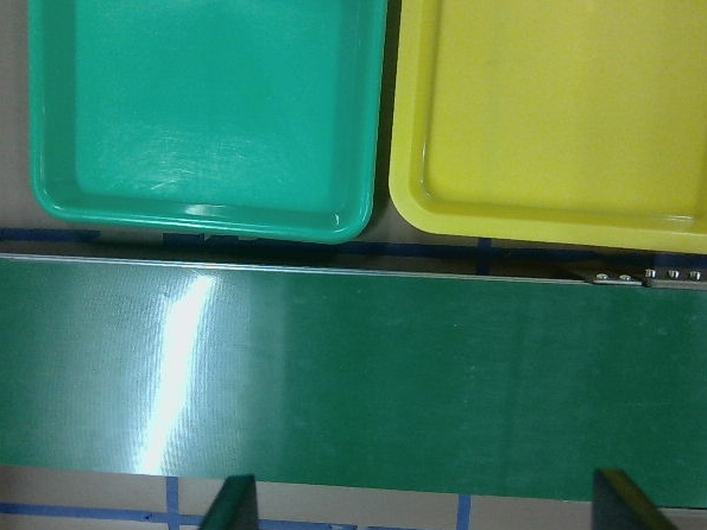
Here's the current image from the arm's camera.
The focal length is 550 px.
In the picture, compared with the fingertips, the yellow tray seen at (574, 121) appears higher.
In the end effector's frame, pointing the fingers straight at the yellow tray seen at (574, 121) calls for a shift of 5.0 inches right and 5.9 inches up.
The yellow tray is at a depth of 15.8 inches.
